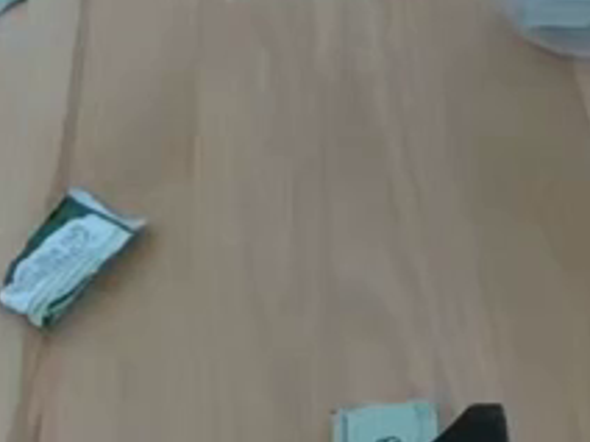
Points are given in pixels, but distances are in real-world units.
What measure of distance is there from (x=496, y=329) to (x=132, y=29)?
21.0 centimetres

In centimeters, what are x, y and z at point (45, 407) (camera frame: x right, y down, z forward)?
(-7.5, 5.8, 29.6)

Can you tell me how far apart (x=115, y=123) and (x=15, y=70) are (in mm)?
60

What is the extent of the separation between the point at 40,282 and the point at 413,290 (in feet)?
0.41

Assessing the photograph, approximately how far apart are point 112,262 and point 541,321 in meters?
0.15

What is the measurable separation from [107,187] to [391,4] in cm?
13.0

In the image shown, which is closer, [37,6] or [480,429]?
[480,429]

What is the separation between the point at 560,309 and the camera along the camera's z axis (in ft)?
0.87

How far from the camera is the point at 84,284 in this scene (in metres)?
0.31

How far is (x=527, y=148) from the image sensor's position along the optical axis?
304 millimetres

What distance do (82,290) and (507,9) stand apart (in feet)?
0.58

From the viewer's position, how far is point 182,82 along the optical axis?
1.208ft

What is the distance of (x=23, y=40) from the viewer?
408 millimetres

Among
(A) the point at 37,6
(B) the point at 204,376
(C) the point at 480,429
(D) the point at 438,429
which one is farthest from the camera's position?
(A) the point at 37,6

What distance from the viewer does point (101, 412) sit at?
11.37 inches

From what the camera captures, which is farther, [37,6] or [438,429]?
[37,6]

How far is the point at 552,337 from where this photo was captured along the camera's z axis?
0.854 feet

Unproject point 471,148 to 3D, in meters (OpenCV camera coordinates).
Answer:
(0.062, -0.025, 0.310)

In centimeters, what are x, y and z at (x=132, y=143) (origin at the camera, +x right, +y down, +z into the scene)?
(-5.7, -2.8, 35.5)

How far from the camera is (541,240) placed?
0.28 metres

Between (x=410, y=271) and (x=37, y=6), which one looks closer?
(x=410, y=271)

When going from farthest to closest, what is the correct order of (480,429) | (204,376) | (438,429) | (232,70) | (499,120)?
(232,70) → (499,120) → (204,376) → (438,429) → (480,429)

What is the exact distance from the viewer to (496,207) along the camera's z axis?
0.961 feet
